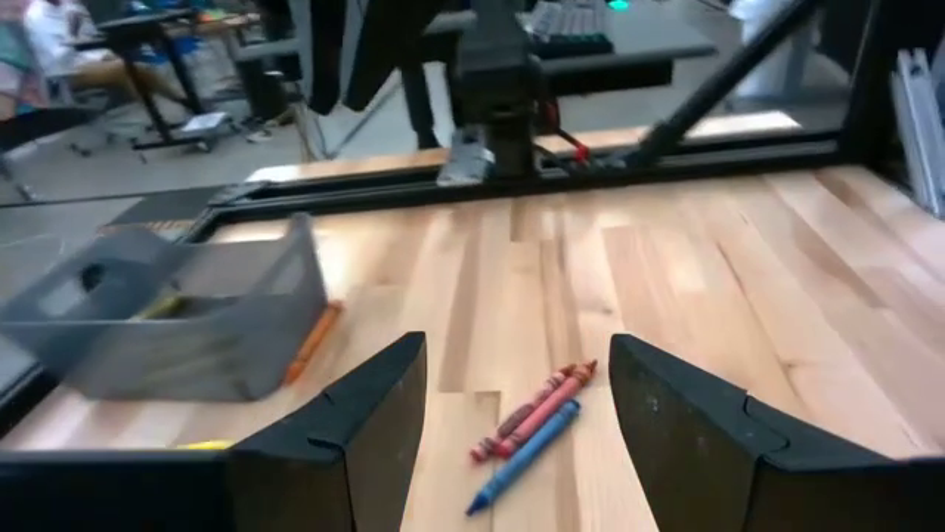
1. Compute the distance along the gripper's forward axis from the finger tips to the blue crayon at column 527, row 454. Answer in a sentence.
Projected onto the approach axis, the distance from the fingertips to the blue crayon at column 527, row 454 comes to 11.8 cm.
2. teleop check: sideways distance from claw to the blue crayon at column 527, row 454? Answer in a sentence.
Taken left-right from the claw, the blue crayon at column 527, row 454 is located 1.8 cm right.
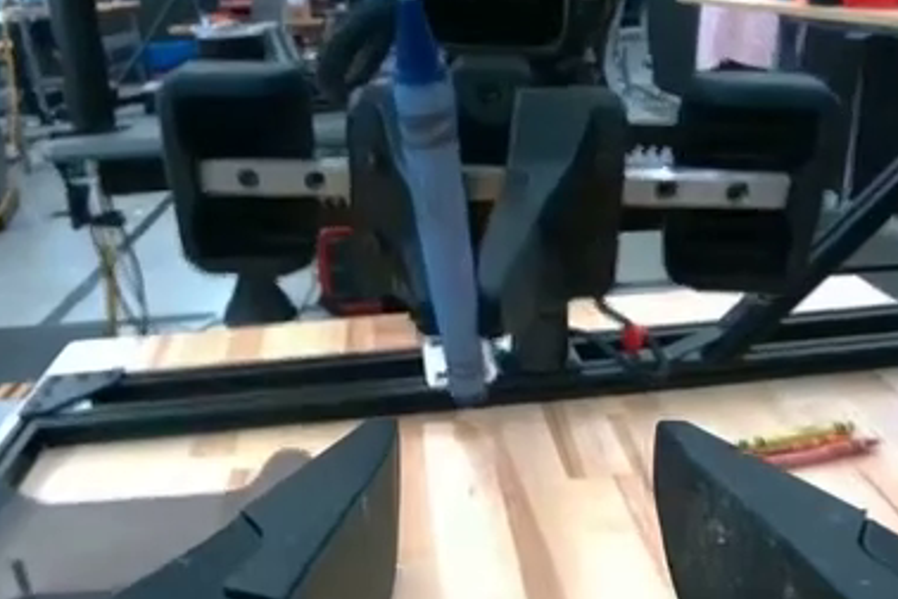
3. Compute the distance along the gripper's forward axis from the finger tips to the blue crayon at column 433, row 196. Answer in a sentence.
Projected onto the approach axis, the distance from the fingertips to the blue crayon at column 433, row 196 comes to 2.8 cm.
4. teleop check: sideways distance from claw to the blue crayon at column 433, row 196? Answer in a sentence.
Taken left-right from the claw, the blue crayon at column 433, row 196 is located 1.5 cm left.
